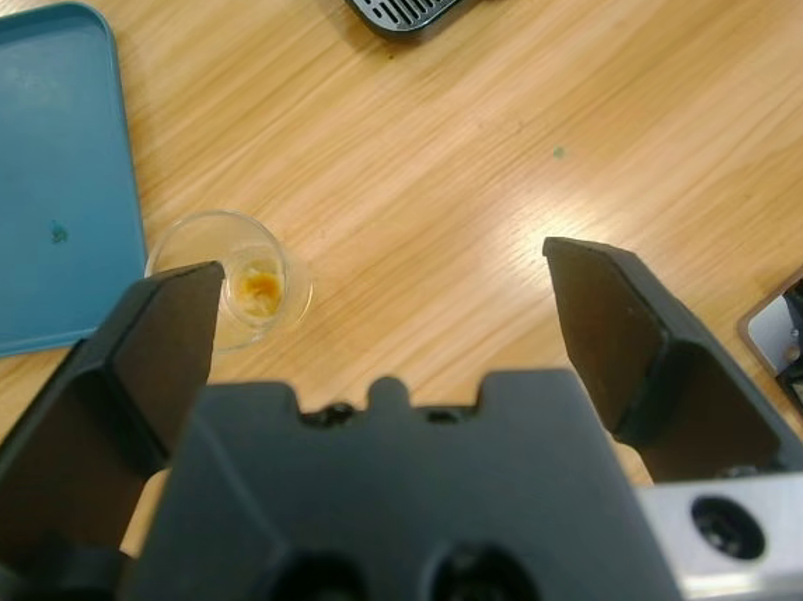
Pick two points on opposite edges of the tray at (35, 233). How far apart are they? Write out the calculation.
Physical span ≈ 24.1 cm
Opposite edges: (35, 10), (35, 349)
Span in pixels = 349 − 10 = 339 px
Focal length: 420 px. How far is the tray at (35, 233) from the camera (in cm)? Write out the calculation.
Distance = focal length × physical span ÷ span in pixels = 420 × 24.1 ÷ 339 = 29.9 cm
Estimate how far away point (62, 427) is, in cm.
6.7
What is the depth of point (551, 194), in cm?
28.8
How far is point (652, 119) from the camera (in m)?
0.288
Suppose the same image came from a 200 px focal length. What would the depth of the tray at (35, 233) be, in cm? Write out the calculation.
Distance = focal length × physical span ÷ span in pixels = 200 × 24.1 ÷ 339 = 14.2 cm
